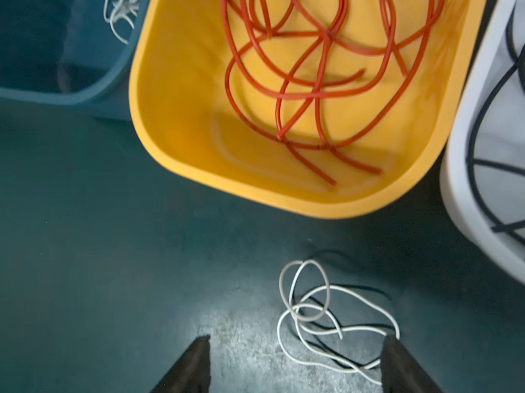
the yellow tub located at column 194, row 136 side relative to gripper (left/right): left
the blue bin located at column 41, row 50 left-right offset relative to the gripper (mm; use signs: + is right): -216
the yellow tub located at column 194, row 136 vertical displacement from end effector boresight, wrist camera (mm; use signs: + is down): -43
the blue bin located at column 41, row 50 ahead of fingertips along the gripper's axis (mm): 199
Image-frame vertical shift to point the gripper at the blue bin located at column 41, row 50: up
